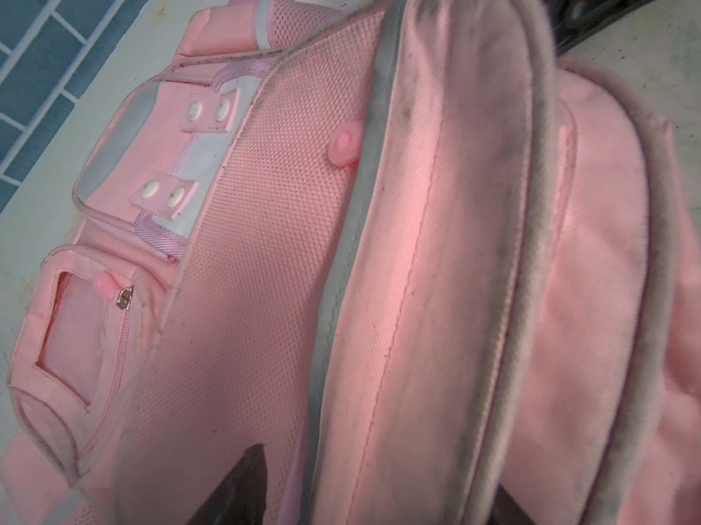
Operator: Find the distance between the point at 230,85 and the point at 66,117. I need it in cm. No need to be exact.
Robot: 38 cm
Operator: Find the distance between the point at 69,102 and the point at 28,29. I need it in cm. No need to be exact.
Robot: 7 cm
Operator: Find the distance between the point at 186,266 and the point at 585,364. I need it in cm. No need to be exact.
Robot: 17 cm
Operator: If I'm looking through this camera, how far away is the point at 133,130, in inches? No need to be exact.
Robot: 9 in
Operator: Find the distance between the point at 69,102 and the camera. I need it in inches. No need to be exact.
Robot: 16 in
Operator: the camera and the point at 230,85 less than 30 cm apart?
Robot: Yes
